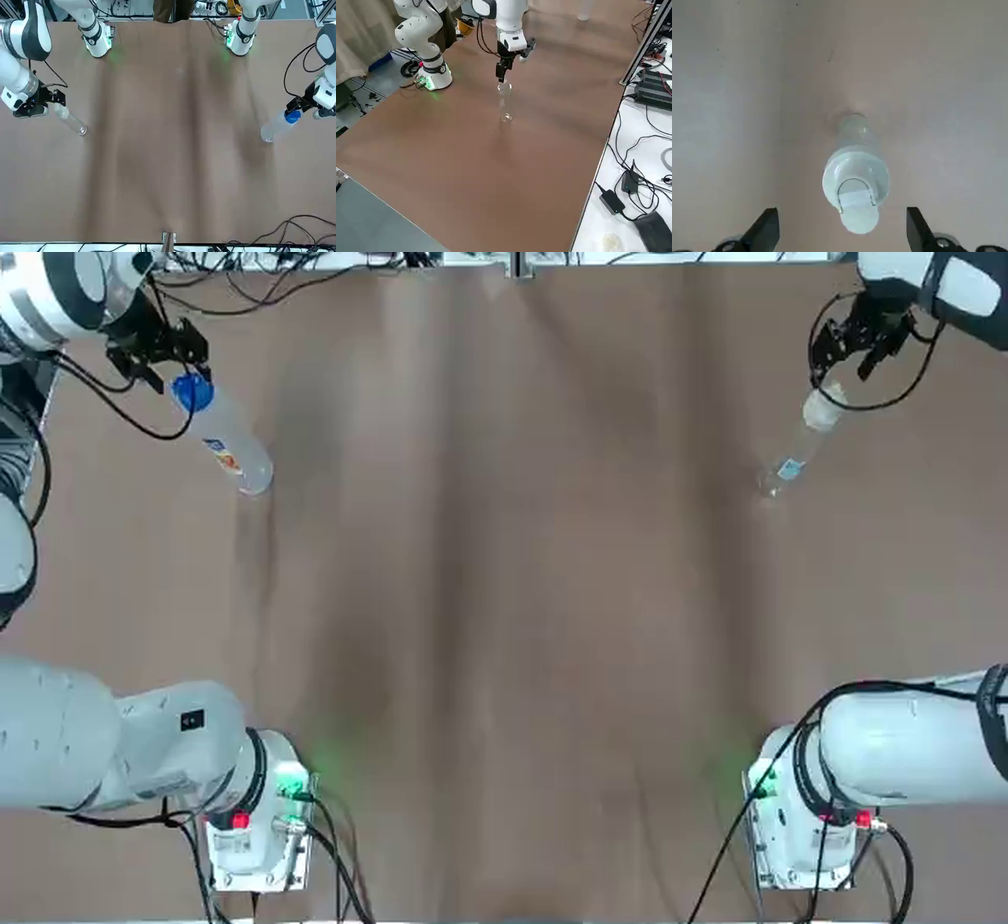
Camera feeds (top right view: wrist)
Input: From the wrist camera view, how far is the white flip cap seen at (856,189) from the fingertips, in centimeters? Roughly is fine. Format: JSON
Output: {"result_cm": 2}
